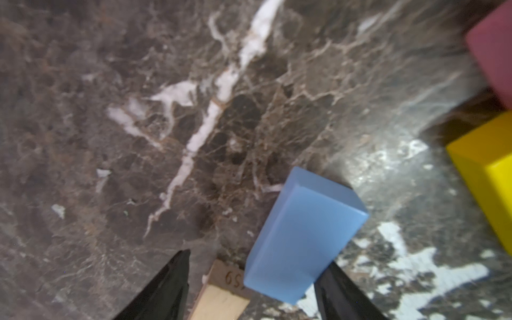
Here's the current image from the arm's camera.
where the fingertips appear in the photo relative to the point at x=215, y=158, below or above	Below.
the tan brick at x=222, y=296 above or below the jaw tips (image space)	Below.
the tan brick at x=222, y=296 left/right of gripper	Left.
